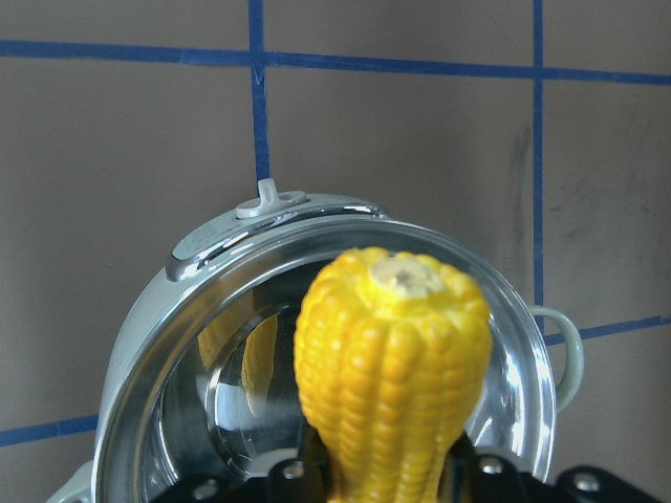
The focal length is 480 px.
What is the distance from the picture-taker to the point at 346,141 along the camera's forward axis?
1.184 feet

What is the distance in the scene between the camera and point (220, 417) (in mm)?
303

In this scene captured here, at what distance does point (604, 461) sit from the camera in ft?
1.566

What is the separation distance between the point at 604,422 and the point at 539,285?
6.48 inches

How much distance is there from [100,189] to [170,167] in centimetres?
4.5

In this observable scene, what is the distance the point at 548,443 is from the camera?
278mm

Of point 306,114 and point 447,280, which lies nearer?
point 447,280

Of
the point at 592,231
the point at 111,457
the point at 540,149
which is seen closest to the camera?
the point at 111,457

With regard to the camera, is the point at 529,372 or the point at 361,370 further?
the point at 529,372

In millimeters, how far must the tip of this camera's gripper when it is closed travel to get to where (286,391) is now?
169

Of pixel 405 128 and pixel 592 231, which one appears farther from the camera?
pixel 592 231

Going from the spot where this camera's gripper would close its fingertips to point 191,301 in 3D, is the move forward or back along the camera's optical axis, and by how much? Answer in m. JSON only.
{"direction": "forward", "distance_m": 0.047}

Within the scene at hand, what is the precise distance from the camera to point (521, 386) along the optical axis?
0.280 m

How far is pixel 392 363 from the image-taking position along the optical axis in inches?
4.23

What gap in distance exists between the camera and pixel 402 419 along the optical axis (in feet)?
0.373

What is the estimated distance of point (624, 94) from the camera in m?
0.448

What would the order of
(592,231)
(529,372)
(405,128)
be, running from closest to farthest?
(529,372) < (405,128) < (592,231)

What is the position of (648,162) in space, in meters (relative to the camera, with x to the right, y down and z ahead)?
(0.297, -0.084, 0.465)

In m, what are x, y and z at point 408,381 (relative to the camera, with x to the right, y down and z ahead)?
(0.015, 0.029, 0.109)

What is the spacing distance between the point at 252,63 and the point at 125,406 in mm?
237

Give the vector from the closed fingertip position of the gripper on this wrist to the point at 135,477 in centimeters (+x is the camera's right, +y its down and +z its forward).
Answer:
(-9.9, 3.9, 4.7)

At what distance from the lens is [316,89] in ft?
1.149

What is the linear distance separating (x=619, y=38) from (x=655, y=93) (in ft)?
0.221

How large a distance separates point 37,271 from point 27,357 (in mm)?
55

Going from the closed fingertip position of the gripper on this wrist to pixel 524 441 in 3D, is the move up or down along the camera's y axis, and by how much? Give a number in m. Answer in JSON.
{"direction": "down", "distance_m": 0.053}

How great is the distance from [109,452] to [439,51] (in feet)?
1.137

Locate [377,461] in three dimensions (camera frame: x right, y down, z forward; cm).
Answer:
(1.0, 5.3, 12.2)
